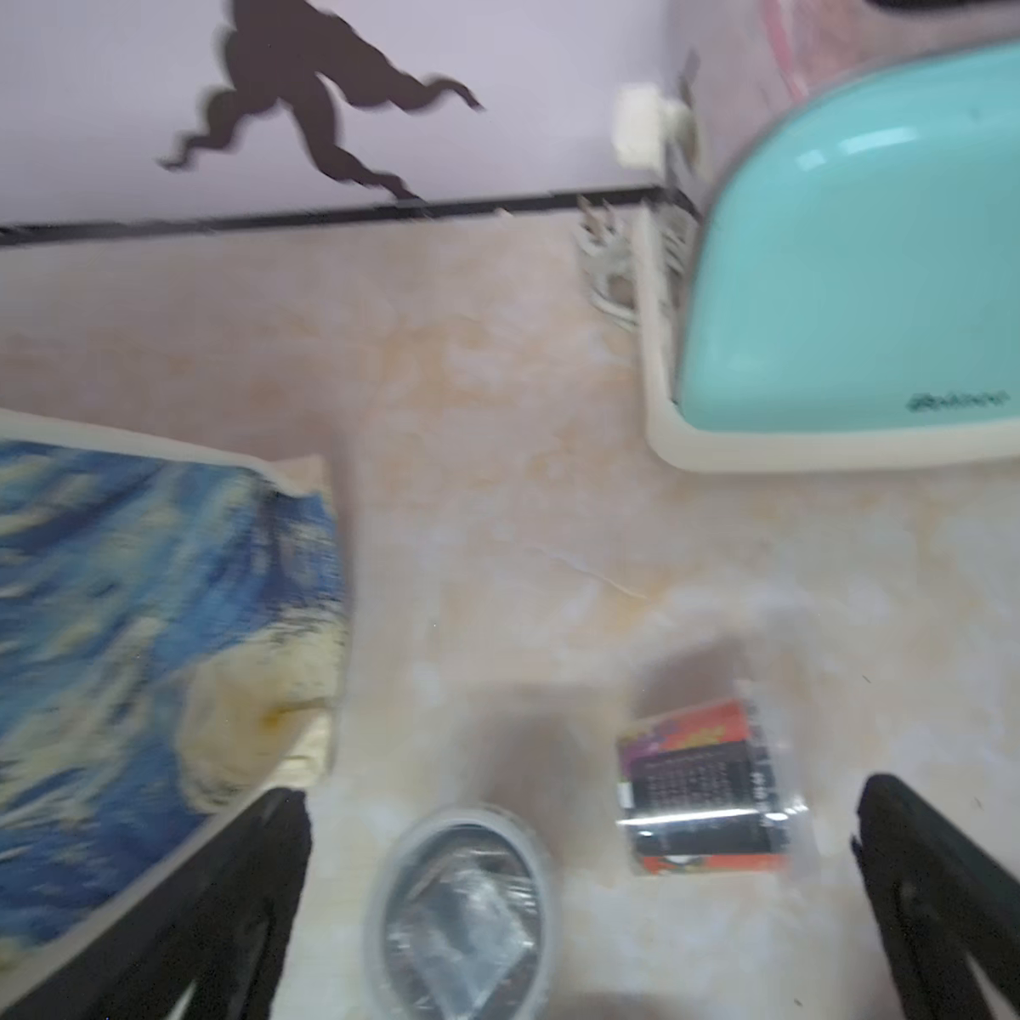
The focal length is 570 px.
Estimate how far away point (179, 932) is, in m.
0.068
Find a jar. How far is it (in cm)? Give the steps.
Location: (463, 934)
Opposite edges: (367, 912), (556, 912)
Size in the image = 556 - 367 = 189 px
Actual size ≈ 6.8 cm
Distance = focal length · actual size / size in the image = 570 · 6.8 / 189 = 20.5 cm
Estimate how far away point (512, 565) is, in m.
0.318
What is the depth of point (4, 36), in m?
0.365
